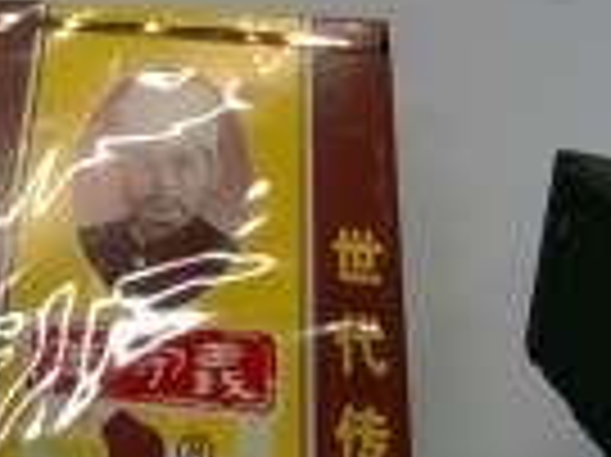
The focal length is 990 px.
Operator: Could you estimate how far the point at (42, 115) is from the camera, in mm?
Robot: 122
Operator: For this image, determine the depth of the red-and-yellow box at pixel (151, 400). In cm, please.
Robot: 11
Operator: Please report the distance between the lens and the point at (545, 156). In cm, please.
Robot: 16
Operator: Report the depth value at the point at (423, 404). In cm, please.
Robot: 14
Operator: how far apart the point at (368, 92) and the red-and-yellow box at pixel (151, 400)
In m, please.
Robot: 0.05
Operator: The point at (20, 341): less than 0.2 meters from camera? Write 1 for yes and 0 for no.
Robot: 1
